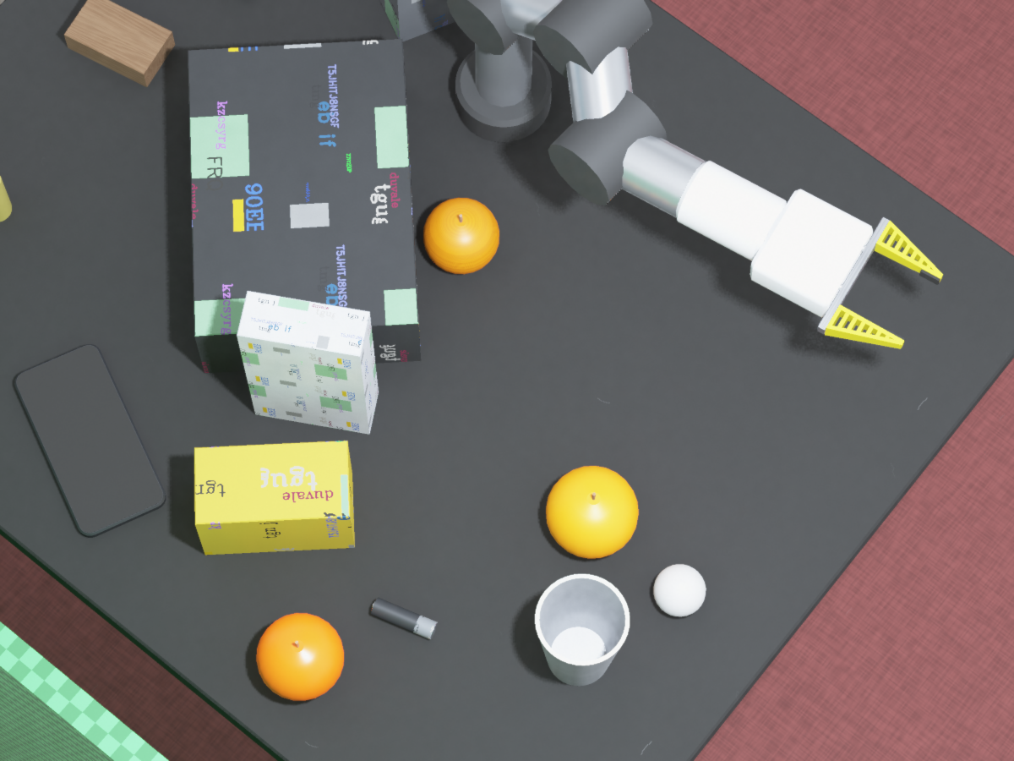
1. i need the depth for the block at (120, 40)
[metres] Leave out the unit.
2.20
2. Please give distance of the box at (274, 497) from the block at (120, 40). [metres] Leave out the unit.
0.44
3. Depth of the cup at (581, 627) from the viewer, in metres? Leave out the unit.
2.04
4. distance from camera to the box at (274, 497), in metres? Leave out the unit.
2.00
